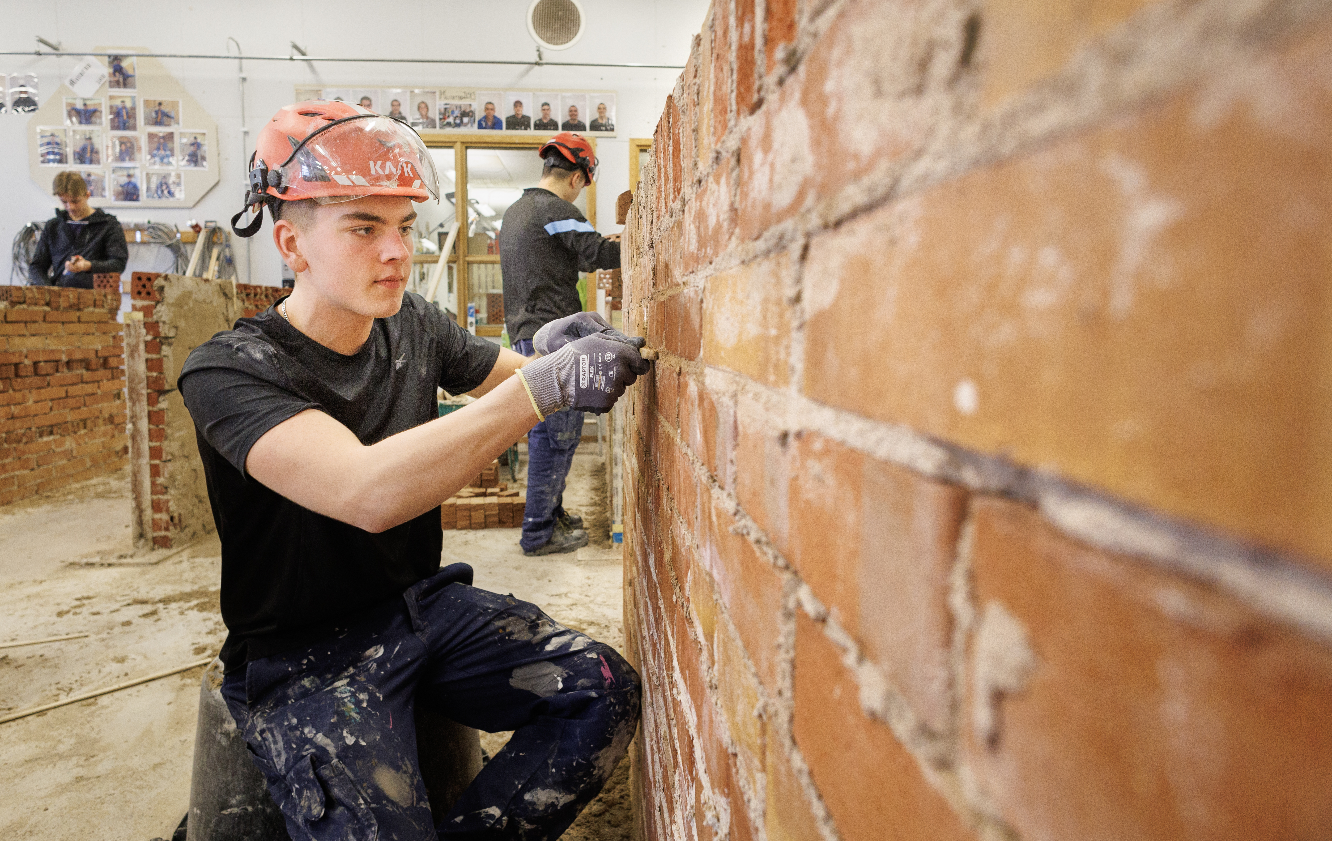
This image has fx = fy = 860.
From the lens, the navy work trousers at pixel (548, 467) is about 3.23 metres away.
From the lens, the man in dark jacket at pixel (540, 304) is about 3.28 metres away.
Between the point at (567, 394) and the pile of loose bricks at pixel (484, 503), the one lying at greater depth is the pile of loose bricks at pixel (484, 503).
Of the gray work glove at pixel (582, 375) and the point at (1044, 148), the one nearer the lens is the point at (1044, 148).
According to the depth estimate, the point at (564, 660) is 1.66 metres from the camera.
